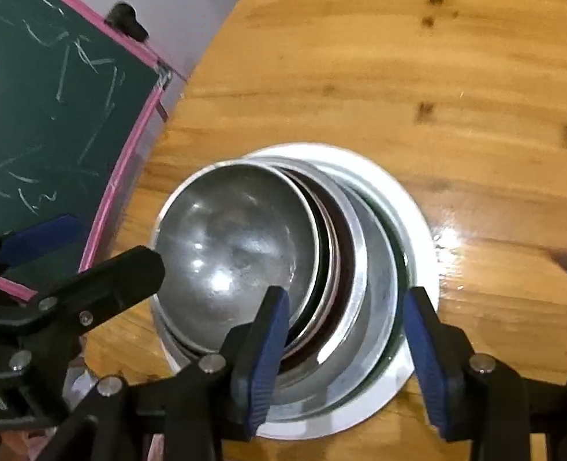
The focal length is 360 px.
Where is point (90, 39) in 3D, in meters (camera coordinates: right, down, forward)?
(-0.377, -0.335, 0.516)

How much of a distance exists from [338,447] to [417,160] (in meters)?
0.225

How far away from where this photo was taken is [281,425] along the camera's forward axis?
0.213 m

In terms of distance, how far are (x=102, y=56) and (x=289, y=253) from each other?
599mm

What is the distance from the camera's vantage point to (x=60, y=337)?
8.2 centimetres

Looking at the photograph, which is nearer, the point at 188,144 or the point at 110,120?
the point at 188,144

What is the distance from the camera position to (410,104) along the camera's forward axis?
0.281 metres

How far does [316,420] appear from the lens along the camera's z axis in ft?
0.676

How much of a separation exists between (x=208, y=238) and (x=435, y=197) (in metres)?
0.165

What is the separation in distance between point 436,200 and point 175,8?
1098mm

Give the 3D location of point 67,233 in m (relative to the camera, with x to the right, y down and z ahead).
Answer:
(-0.133, 0.004, 0.188)

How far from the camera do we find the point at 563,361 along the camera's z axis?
0.171 meters

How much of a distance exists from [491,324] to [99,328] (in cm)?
35.5

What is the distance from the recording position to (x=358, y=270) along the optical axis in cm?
18.5

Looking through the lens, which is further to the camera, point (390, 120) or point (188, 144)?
point (188, 144)

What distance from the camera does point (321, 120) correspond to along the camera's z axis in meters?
0.307

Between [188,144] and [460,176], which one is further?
[188,144]

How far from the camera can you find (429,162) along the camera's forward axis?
0.841ft

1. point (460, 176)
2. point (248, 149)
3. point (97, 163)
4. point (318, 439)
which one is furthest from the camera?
point (97, 163)

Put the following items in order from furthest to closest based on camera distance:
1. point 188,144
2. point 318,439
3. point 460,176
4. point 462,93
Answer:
point 188,144 > point 462,93 > point 460,176 > point 318,439

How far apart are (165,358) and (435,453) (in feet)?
0.734

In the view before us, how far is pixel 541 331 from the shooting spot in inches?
7.29

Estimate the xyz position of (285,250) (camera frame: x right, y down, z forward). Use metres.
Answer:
(0.001, 0.010, 0.183)
